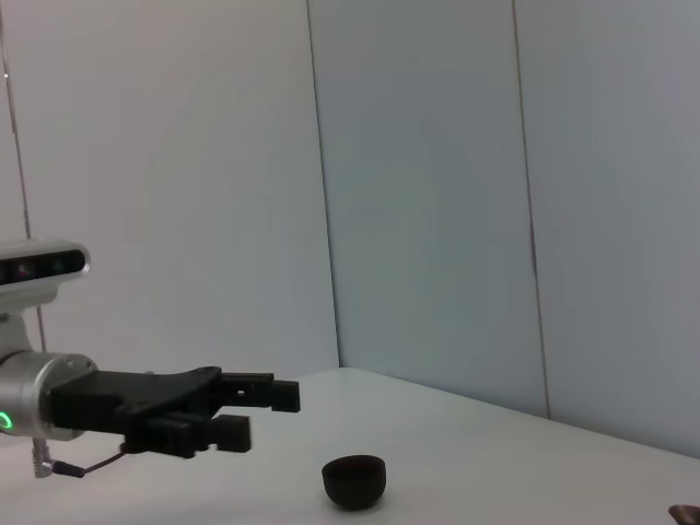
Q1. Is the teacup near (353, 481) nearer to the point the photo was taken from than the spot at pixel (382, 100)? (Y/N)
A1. Y

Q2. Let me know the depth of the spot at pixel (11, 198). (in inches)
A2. 30.0 in

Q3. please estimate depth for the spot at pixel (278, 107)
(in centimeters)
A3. 95.3 cm

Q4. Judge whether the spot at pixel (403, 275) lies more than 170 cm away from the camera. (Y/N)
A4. N

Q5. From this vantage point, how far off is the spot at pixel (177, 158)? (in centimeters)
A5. 87.0 cm

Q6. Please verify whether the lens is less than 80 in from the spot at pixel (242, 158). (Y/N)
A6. Y

